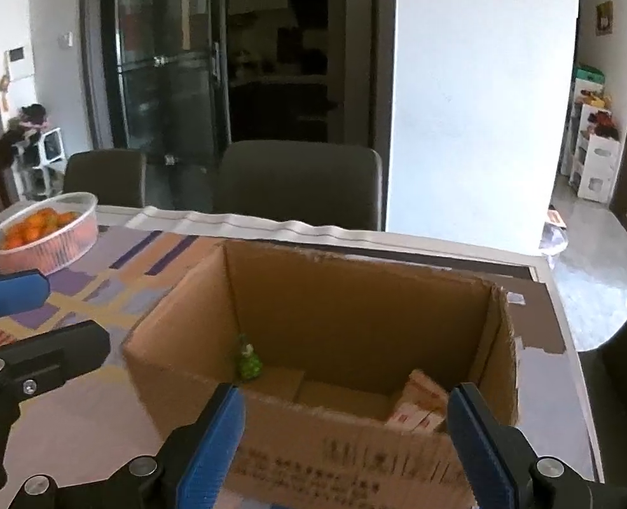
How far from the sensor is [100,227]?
75.6 centimetres

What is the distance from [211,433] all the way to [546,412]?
36.6 centimetres

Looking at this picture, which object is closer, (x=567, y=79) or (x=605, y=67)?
(x=567, y=79)

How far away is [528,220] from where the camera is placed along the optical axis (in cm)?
128.5

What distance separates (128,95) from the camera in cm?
176.8

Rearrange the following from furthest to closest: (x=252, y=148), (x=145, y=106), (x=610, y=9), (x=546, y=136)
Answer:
(x=610, y=9), (x=145, y=106), (x=546, y=136), (x=252, y=148)

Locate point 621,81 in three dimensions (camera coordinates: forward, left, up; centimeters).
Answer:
(240.4, -264.2, 160.8)

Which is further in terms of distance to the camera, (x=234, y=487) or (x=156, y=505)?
(x=234, y=487)

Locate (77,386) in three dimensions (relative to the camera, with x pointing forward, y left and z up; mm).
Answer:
(376, 277, -145)

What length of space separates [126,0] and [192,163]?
3.173 feet

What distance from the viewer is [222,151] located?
66.77 inches

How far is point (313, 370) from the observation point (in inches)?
14.54

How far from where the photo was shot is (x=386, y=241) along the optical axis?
25.53 inches

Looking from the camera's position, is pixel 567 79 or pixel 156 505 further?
pixel 567 79

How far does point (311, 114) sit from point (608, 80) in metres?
2.869

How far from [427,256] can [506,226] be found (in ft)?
2.967

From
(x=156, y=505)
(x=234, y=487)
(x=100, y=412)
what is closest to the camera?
(x=156, y=505)

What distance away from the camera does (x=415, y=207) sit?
1.412 metres

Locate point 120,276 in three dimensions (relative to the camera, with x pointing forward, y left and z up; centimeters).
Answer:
(57.7, 31.2, -3.0)

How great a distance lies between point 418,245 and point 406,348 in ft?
1.113

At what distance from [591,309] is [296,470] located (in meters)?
1.953

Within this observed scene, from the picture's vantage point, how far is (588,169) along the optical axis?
2.722 metres

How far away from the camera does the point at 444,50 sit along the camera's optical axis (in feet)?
3.649
